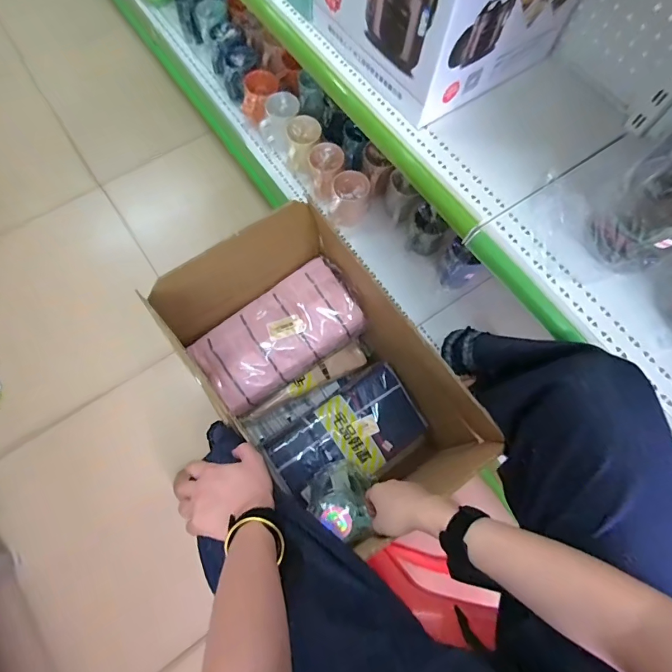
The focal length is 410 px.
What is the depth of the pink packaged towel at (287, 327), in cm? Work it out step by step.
Endpoints: (209, 384), (346, 288)
Physical size ≈ 34.8 cm
Apparent size = √((346 − 209)² + (384 − 288)²) = 167 px
Depth = focal length × physical size ÷ apparent size = 410 × 34.8 ÷ 167 = 85.4 cm
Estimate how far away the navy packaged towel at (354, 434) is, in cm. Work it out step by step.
Endpoints: (281, 487), (407, 392)
Physical size ≈ 34.0 cm
Apparent size = √((407 − 281)² + (487 − 392)²) = 158 px
Depth = focal length × physical size ÷ apparent size = 410 × 34.0 ÷ 158 = 88.2 cm
